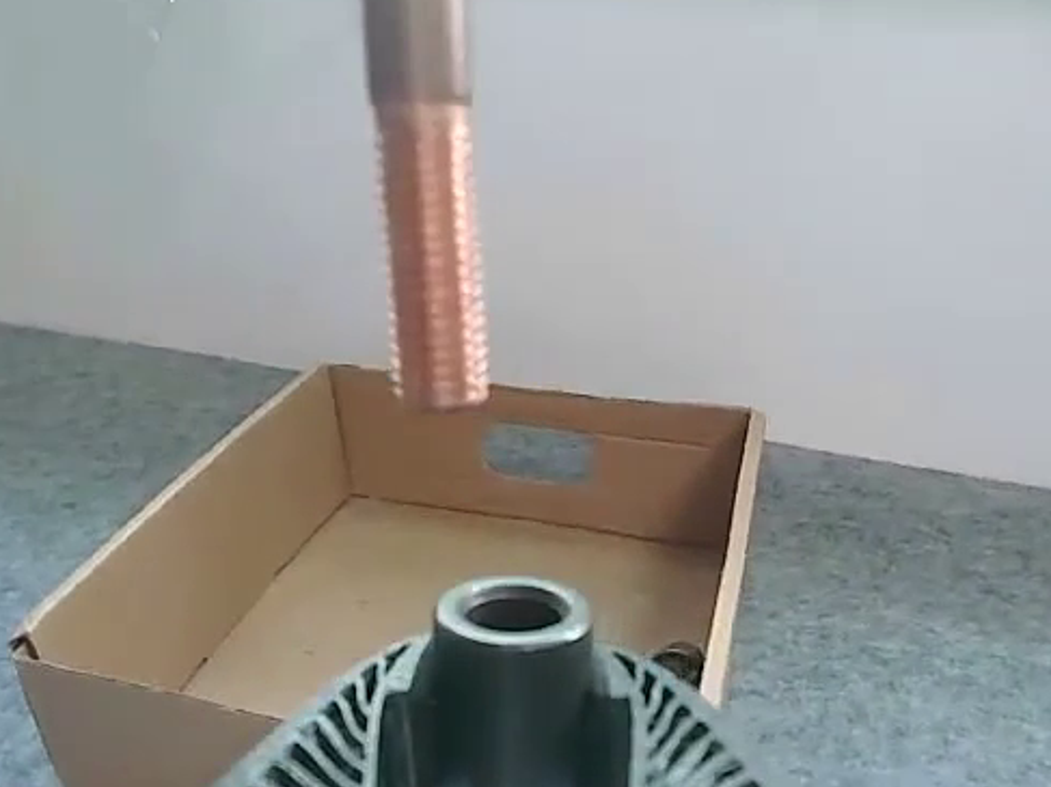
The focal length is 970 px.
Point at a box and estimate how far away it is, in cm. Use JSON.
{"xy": [352, 548], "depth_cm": 40.0}
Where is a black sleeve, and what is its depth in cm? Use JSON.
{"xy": [506, 712], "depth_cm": 10.9}
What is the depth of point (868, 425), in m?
0.47
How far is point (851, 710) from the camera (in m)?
0.33
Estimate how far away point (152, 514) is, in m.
0.30
